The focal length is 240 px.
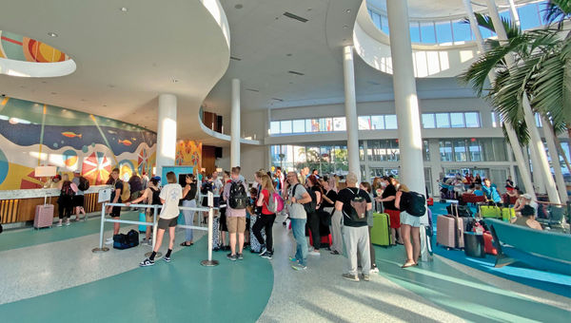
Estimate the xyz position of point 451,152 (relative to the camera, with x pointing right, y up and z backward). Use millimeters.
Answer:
(12633, 688, -18031)

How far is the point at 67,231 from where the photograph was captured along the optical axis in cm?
680

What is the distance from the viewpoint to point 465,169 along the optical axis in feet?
58.1

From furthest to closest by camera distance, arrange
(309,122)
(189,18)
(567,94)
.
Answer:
(309,122), (189,18), (567,94)

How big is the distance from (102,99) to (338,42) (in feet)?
32.4

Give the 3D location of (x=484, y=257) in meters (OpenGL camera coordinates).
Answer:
(3.84, -1.86, -4.57)

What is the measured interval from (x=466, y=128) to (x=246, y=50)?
1619cm

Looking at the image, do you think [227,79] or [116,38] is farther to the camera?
[227,79]

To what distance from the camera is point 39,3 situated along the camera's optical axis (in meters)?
3.92

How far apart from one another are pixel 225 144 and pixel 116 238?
16.0 meters

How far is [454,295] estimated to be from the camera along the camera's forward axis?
3041 mm

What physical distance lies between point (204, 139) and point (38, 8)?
45.2 feet

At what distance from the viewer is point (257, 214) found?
4727 mm

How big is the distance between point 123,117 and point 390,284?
12995 millimetres

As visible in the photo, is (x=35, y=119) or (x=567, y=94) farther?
(x=35, y=119)

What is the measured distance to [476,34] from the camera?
23.6 ft

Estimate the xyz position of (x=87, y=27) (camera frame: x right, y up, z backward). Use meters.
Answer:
(-3.88, 2.63, -4.63)

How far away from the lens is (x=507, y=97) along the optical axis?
3.98m

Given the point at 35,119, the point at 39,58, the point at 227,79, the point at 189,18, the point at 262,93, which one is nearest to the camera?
the point at 189,18

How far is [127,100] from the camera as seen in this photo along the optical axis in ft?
29.7

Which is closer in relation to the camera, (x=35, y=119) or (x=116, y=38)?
(x=116, y=38)

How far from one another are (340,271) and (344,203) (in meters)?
1.22

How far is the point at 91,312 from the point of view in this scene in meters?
2.65
